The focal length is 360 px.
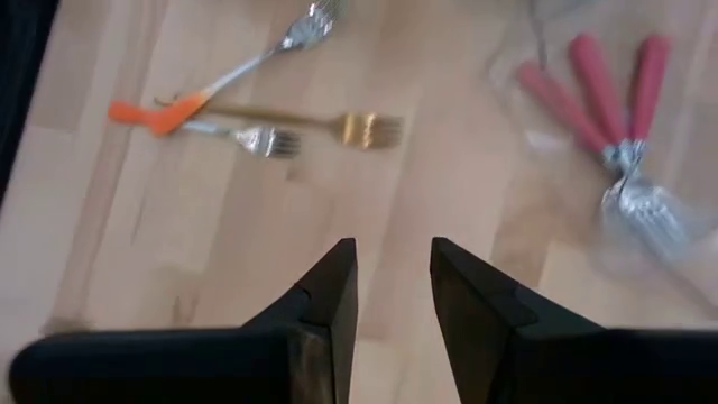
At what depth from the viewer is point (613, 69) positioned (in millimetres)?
314

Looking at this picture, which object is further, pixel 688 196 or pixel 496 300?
pixel 688 196

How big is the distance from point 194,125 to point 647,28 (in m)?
0.404

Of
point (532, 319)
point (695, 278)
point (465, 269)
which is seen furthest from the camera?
point (695, 278)

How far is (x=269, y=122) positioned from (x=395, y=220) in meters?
0.138

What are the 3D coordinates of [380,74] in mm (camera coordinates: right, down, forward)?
(21, -111, 317)

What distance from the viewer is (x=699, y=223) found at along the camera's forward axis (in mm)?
309

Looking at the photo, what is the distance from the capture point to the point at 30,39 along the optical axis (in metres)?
0.321

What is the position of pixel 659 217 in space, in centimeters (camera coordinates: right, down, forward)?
(25.2, 1.2, 30.0)

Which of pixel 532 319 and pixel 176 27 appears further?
pixel 176 27

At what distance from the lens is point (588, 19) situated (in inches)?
12.43

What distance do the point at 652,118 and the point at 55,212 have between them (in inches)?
20.63

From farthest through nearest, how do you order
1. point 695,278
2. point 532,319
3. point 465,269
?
1. point 695,278
2. point 465,269
3. point 532,319

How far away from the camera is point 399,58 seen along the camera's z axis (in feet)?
1.041

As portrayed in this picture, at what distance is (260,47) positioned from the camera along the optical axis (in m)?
0.319

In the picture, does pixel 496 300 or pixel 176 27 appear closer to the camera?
pixel 496 300

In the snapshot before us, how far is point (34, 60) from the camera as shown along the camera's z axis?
321 mm

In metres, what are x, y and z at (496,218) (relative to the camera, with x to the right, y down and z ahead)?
(0.120, 0.014, 0.312)

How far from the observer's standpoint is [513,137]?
31.4cm

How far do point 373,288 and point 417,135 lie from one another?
5.42 inches

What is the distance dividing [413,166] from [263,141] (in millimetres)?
131

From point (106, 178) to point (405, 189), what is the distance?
0.262m

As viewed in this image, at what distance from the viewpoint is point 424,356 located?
30.9 centimetres
